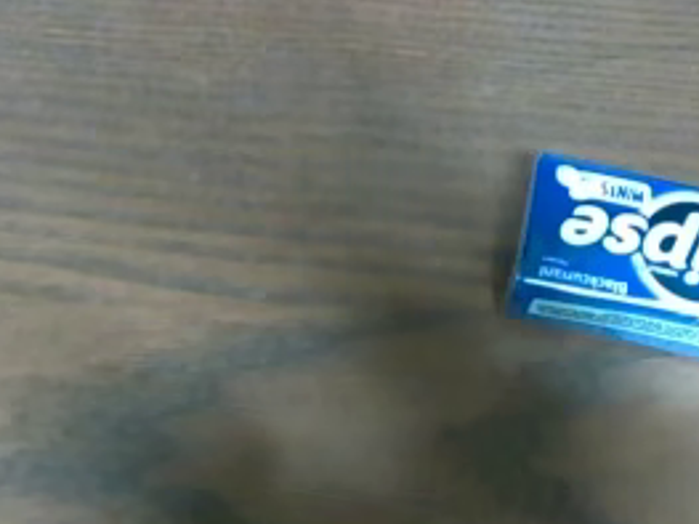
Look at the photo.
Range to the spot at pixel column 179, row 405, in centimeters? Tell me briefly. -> About 20.4 centimetres.
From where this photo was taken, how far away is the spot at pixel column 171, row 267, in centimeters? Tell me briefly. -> 21.9 centimetres, roughly.
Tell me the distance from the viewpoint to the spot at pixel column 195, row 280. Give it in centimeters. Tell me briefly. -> 21.7 centimetres from the camera.
